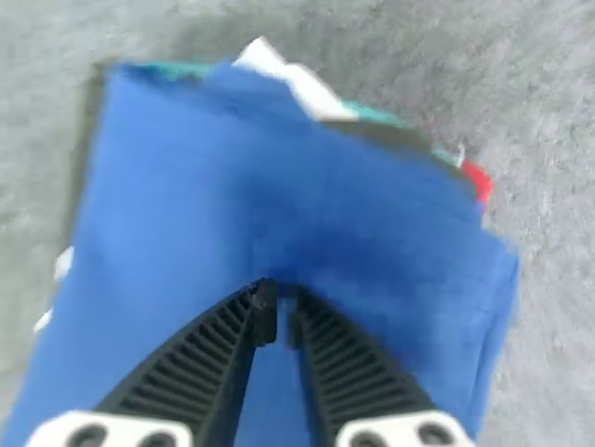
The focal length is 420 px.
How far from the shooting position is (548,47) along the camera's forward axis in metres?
0.23

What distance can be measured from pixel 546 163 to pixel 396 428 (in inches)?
8.51

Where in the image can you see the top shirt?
(280, 186)

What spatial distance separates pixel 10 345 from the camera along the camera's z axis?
210 millimetres

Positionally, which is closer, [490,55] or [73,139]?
[73,139]

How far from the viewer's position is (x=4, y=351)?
210 mm

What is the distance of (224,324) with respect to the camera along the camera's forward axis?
0.11 m

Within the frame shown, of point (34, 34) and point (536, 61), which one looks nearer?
point (34, 34)

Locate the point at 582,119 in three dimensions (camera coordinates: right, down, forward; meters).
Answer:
(0.157, -0.059, 0.240)

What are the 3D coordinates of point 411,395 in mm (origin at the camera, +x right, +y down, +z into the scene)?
(21, 35, 86)

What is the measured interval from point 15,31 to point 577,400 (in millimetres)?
368

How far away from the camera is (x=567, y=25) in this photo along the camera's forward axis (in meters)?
0.23

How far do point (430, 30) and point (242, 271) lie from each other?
0.560 ft

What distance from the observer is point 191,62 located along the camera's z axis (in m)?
0.21

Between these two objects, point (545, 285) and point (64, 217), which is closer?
point (64, 217)

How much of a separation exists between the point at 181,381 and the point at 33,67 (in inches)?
7.46

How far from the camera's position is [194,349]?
0.321 ft

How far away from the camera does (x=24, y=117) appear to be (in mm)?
204
